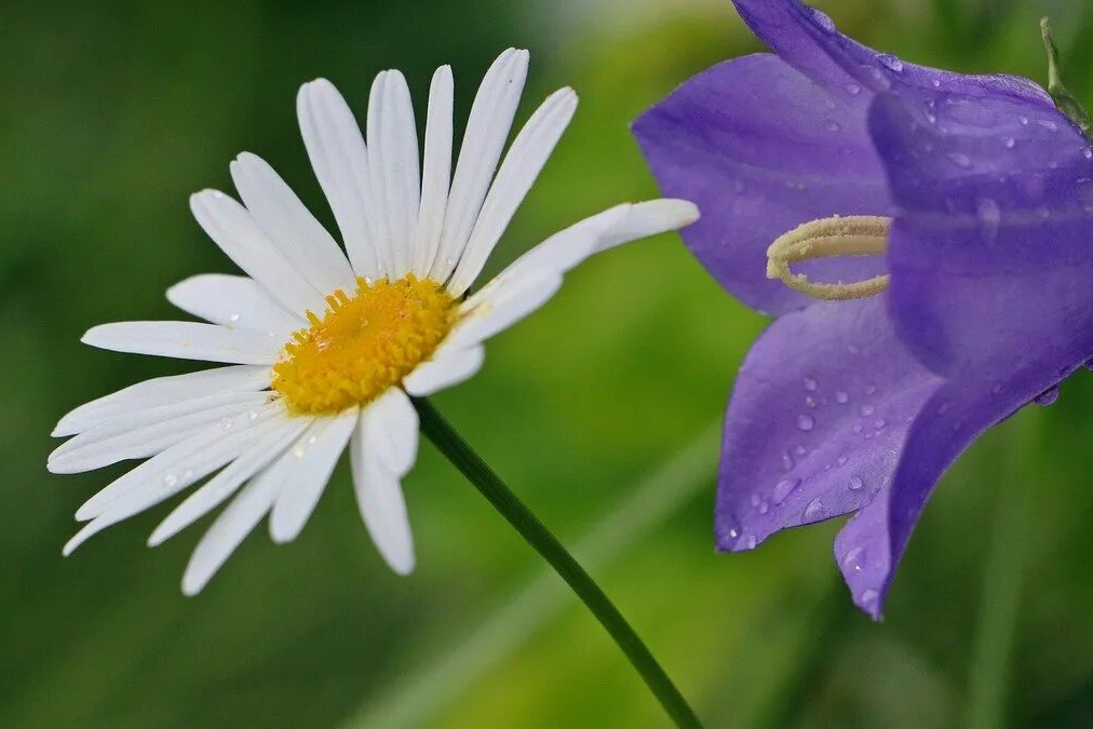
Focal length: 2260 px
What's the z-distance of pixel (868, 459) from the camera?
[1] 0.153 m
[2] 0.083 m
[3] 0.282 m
1
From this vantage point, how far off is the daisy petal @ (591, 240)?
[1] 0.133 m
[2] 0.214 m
1
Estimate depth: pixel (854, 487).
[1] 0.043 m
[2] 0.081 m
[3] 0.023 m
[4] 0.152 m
4
